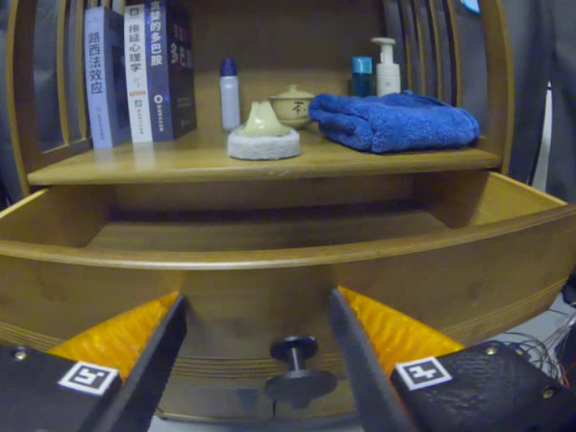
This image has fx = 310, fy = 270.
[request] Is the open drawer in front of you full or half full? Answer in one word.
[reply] Empty
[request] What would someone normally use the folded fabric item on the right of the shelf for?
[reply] It is normally used for drying or wiping things.
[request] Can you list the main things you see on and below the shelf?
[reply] Books, bottles, lidded pot, towel, open drawer
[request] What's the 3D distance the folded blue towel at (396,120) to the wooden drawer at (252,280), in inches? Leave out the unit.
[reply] 9.9
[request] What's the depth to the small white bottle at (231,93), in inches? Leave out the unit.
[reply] 18.7
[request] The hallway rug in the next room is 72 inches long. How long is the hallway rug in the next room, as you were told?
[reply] 72 inches
